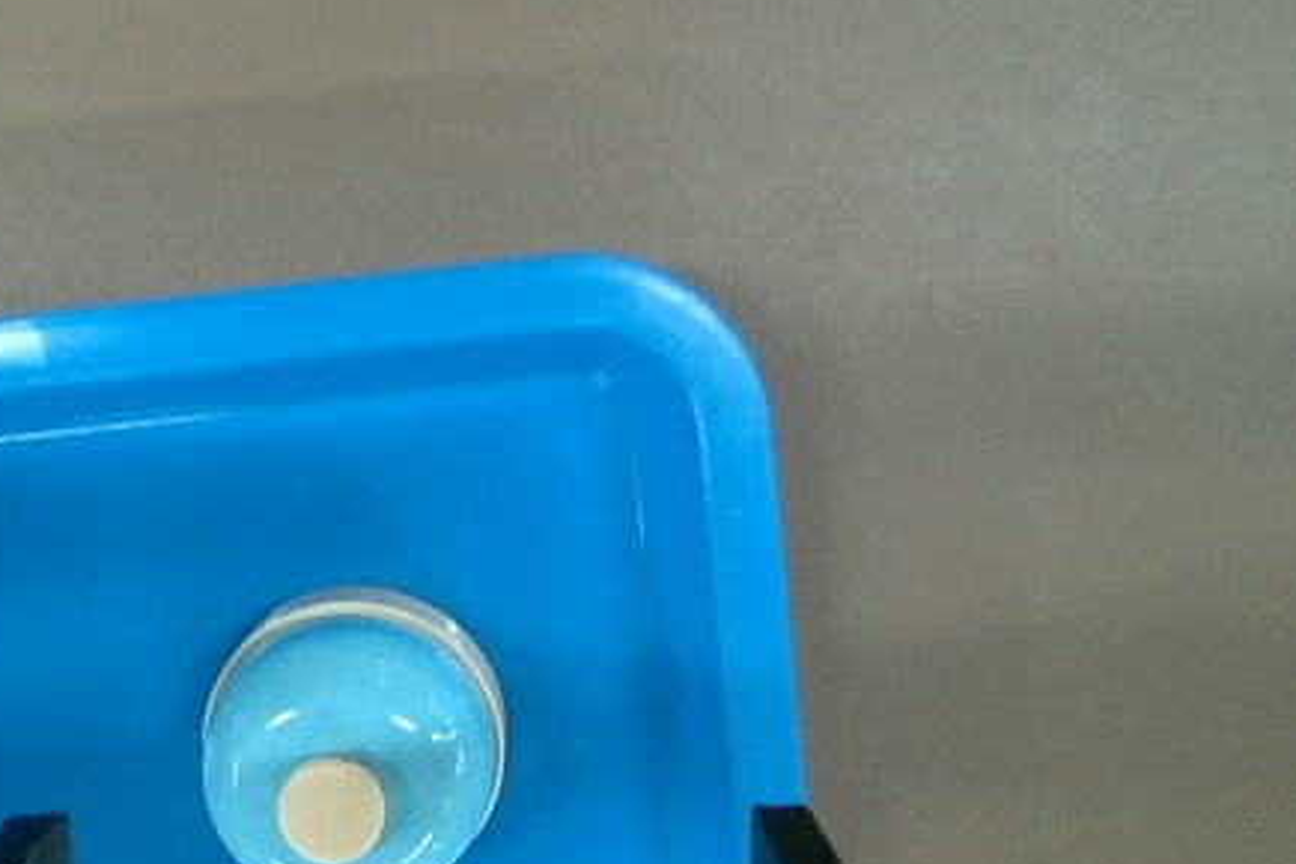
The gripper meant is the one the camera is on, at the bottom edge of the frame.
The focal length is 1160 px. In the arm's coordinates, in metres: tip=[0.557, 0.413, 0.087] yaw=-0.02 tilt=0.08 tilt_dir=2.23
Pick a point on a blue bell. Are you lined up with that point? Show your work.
Blue bell: at (350, 752)
Where the gripper would land: (442, 700)
Gap right in the image: about -0.018 m
Gap up in the image: about -0.007 m
Image right, in the arm's axes = (cos(yaw), sin(yaw)) = (cos(-0.02), sin(-0.02)) = (1.000, -0.020)
Image up, in the arm's axes = (-sin(yaw), cos(yaw)) = (0.020, 1.000)
Move = gap right * image right + gap up * image up = -0.018 * (1.000, -0.020) + (-0.007) * (0.020, 1.000) = (-0.018, -0.007) m
New position = tip + move = (0.557, 0.413) + (-0.018, -0.007) = (0.539, 0.406) m
Distance to move = sqrt((-0.018)^2 + (-0.007)^2) = 0.019 m
Lined up (within 0.02 m)? 0.019 < 0.02, so yes
